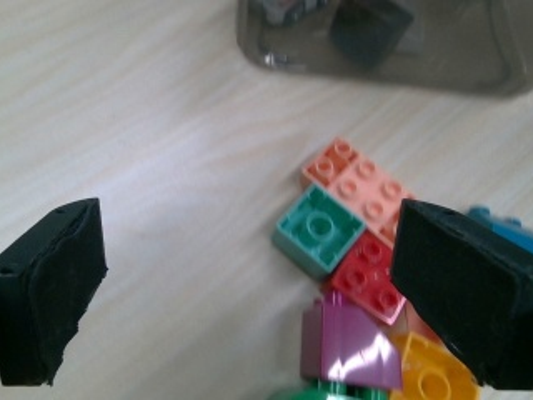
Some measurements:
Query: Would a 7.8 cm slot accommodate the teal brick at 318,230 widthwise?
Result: yep
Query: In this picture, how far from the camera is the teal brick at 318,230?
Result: 179 mm
